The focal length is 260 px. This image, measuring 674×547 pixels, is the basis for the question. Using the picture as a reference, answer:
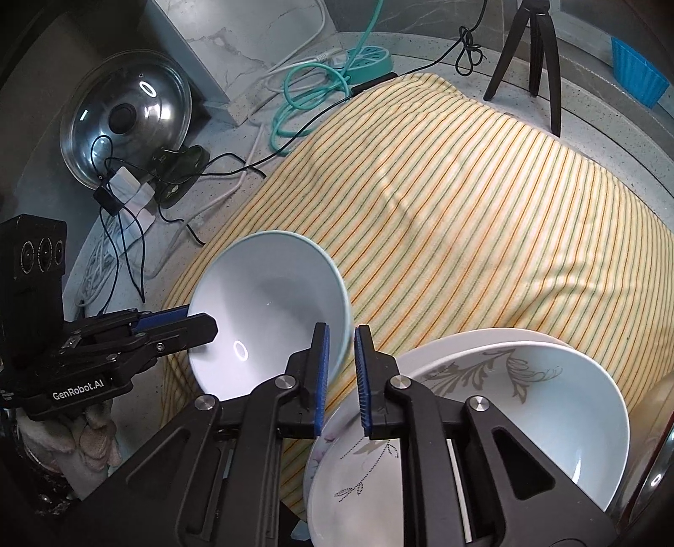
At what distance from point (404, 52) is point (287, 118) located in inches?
10.16

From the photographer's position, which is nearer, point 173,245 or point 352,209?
point 352,209

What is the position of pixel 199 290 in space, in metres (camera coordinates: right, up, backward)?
(-0.093, -0.017, -0.155)

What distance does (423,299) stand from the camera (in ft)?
0.542

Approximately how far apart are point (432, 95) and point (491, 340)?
0.890 ft

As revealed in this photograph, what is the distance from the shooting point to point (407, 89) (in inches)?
10.08

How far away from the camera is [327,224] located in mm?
213

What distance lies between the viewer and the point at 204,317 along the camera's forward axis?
0.139 m

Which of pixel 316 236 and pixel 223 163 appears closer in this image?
pixel 316 236

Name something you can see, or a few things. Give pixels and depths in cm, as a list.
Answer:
- white leaf-patterned bowl (527, 408): 9.6 cm
- yellow striped cloth (464, 219): 17.5 cm
- plain pale blue-white ceramic bowl (270, 312): 16.8 cm

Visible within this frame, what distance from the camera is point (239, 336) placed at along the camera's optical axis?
0.161m

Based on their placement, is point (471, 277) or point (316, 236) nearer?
point (471, 277)

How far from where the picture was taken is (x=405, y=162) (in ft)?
0.694

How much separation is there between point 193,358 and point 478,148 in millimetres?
279

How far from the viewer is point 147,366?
10.4cm

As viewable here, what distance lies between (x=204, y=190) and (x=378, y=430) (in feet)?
1.280

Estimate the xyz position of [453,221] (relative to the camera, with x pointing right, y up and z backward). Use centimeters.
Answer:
(8.5, 3.3, -17.7)

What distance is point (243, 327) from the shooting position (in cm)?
16.4
